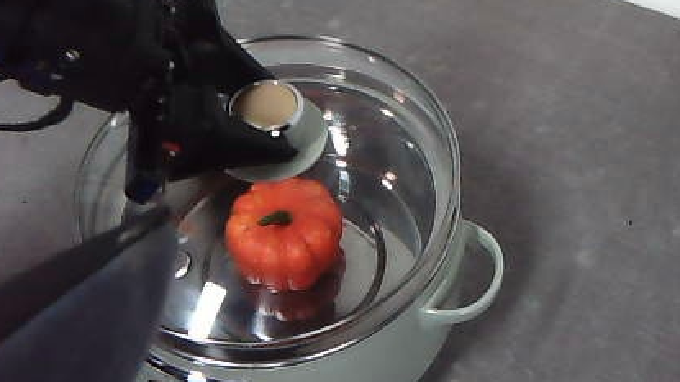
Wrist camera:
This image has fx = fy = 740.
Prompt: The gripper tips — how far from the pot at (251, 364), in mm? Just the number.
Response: 314

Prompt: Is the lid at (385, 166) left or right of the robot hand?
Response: left

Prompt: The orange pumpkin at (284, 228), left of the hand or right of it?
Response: left

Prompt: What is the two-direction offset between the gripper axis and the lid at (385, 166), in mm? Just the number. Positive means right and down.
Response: -38, 188

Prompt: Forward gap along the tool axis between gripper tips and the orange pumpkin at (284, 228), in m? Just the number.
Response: 0.311

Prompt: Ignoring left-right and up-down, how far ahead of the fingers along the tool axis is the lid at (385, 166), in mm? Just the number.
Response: 382

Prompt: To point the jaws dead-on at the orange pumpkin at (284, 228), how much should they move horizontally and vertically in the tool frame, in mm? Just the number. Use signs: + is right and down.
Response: -102, 198

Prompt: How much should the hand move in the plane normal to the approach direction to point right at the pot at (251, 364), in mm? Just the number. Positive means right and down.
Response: -100, 216

